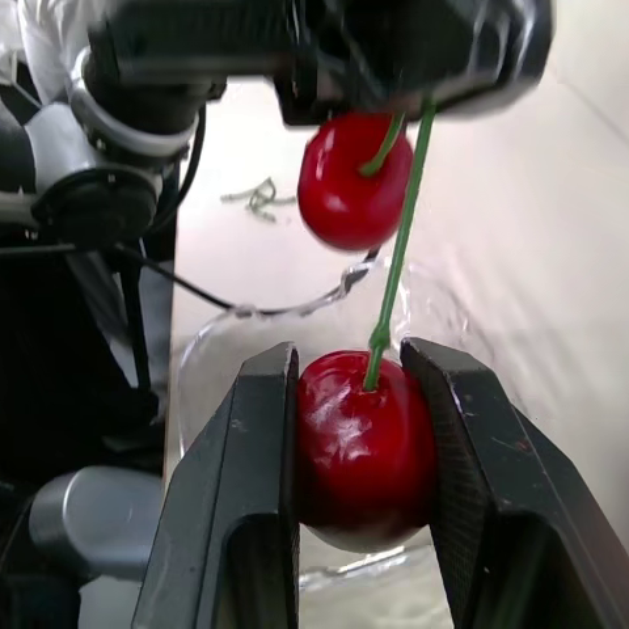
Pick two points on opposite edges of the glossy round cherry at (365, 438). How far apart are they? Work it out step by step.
Real span ~ 3.1 cm
Endpoints: (365, 353), (365, 552)
Span in the image = 552 - 353 = 199 px
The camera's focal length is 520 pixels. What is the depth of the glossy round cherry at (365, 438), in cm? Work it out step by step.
Depth = focal length * real span / span in the image = 520 * 3.1 / 199 = 8.1 cm
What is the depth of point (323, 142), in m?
0.11
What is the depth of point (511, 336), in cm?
32.1
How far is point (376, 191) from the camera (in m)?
0.11
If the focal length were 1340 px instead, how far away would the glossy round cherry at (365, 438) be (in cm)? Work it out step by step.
Depth = focal length * real span / span in the image = 1340 * 3.1 / 199 = 20.9 cm
